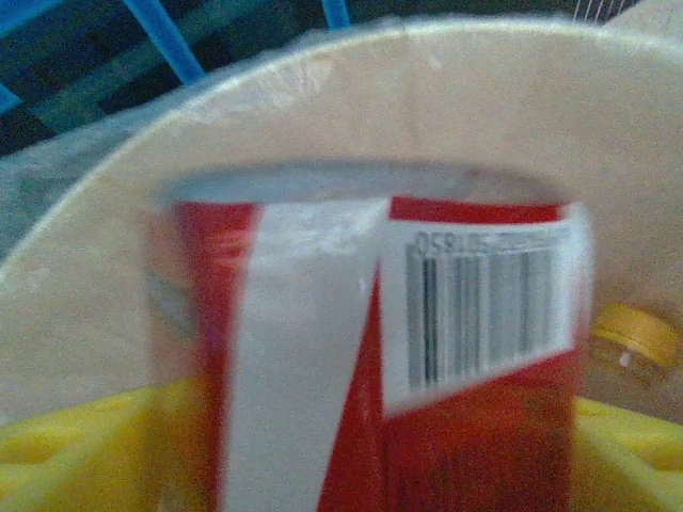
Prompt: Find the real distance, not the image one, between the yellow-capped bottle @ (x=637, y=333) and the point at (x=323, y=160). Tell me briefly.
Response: Roughly 14.0 cm.

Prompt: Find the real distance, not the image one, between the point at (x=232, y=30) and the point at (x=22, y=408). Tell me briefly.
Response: Roughly 25.4 cm.

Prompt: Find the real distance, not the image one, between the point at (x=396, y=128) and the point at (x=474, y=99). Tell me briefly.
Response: Roughly 2.8 cm.

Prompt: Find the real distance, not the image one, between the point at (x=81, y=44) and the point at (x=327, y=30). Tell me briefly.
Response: Roughly 16.7 cm.

